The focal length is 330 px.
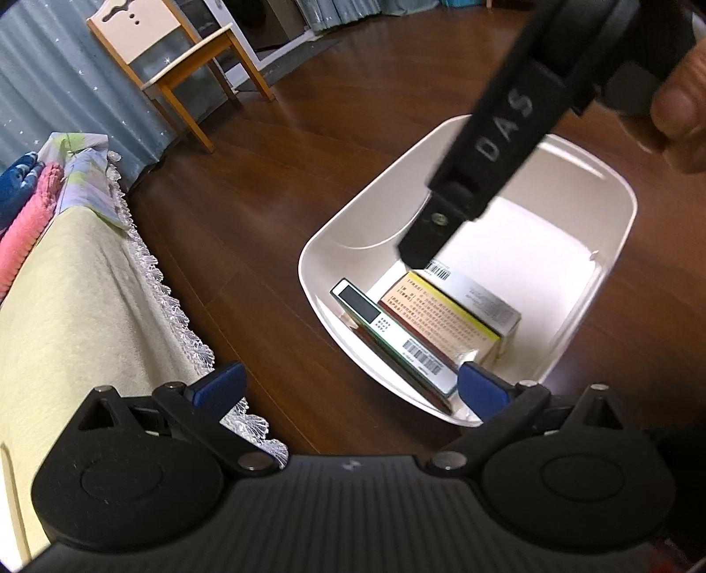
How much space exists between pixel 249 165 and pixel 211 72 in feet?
2.908

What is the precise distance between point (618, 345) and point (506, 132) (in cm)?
51.3

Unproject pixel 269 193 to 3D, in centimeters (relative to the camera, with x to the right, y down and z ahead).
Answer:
(-24.8, -27.1, 88.4)

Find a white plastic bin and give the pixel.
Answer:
(618, 229)

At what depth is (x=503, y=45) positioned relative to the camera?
95.2 cm

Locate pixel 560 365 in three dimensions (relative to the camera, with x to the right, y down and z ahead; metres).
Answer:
(0.314, 0.119, 0.427)

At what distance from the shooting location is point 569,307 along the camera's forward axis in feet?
0.990

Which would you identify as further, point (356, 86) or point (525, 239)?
point (356, 86)

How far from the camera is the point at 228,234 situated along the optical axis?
86.2 cm

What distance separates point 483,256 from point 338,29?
205.0 centimetres

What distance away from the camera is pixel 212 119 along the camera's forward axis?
143.2 cm

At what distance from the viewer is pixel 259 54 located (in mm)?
1880

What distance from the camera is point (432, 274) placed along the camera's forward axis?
29.8cm

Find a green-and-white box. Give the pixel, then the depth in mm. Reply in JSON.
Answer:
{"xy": [397, 344], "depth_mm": 259}

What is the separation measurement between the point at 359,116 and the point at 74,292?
3.044 feet

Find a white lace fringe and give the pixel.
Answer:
(172, 318)

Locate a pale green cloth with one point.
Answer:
[71, 318]

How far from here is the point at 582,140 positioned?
0.614 m

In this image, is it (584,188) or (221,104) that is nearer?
(584,188)

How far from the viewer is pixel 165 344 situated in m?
0.412

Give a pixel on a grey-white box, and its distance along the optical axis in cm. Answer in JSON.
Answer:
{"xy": [490, 300], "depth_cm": 26.6}

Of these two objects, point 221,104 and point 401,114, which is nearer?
point 401,114

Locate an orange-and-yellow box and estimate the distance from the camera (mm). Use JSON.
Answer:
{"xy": [441, 315], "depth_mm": 271}
